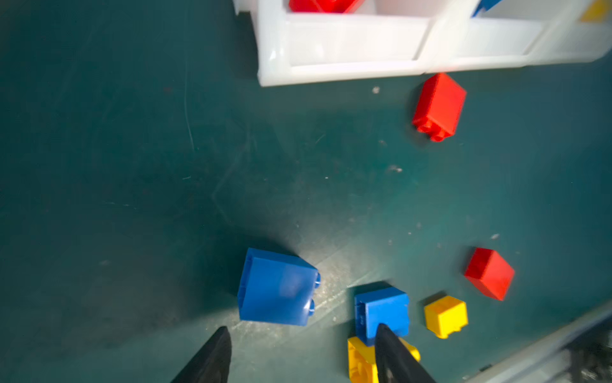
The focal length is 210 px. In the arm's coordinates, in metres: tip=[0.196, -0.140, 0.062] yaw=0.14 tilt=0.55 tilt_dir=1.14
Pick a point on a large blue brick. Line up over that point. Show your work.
Large blue brick: at (276, 288)
Spot straight below the gripper: (284, 300)
Gap right in the image ≈ -0.004 m
Gap up in the image ≈ 0.007 m
Image right, in the arm's axes = (cos(yaw), sin(yaw)) = (cos(0.14), sin(0.14)) = (0.990, 0.140)
Image up, in the arm's axes = (-sin(yaw), cos(yaw)) = (-0.140, 0.990)
Move = gap right × image right + gap up × image up = -0.004 × (0.990, 0.140) + 0.007 × (-0.140, 0.990) = (-0.005, 0.006) m
New position = tip + move = (0.196, -0.140) + (-0.005, 0.006) = (0.191, -0.134) m
Distance to move = √((-0.005)² + 0.006²) = 0.008 m
Already lined up (within 0.02 m)? 0.008 < 0.02, so yes
